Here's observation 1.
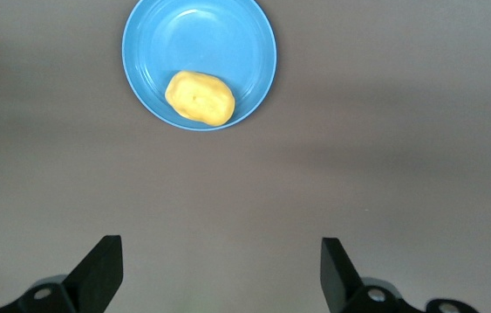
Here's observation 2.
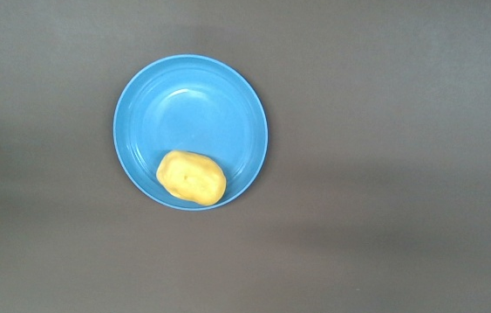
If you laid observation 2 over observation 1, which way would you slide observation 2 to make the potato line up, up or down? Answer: up
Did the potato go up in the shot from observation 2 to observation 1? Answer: yes
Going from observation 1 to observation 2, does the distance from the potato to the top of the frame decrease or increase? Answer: increase
